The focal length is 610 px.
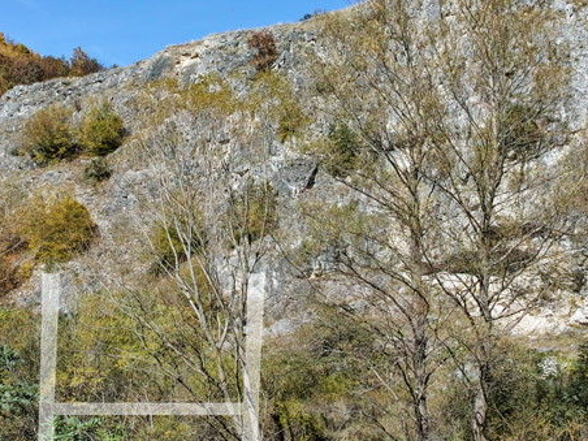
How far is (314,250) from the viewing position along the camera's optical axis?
9.34 meters

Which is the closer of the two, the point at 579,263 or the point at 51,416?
the point at 51,416

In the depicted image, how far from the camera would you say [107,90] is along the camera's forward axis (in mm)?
31384

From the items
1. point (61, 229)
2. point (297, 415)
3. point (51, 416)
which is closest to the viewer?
point (51, 416)

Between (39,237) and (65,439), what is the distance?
1712cm

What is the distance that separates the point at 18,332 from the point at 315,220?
7467mm

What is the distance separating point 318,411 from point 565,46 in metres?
7.27

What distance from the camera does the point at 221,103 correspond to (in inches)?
362

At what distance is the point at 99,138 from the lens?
26.9 m

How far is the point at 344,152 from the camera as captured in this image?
956 centimetres

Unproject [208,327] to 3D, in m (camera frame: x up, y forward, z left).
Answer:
(-1.67, 9.39, 1.34)

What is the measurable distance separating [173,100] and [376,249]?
3824 millimetres

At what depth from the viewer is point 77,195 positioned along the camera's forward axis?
982 inches

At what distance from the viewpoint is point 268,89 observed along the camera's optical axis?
968cm

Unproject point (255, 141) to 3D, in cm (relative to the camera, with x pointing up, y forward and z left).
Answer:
(116, 903, 58)

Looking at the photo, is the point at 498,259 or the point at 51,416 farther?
the point at 498,259

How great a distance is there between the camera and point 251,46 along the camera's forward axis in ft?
93.0

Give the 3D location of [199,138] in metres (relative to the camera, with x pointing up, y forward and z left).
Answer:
(1.19, 8.96, 1.39)

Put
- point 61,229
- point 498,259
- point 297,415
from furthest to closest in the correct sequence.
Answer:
point 61,229 → point 297,415 → point 498,259

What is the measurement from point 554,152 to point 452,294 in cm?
280

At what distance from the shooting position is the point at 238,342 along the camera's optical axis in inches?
340

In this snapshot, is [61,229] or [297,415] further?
[61,229]

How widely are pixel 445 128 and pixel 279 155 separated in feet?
8.54
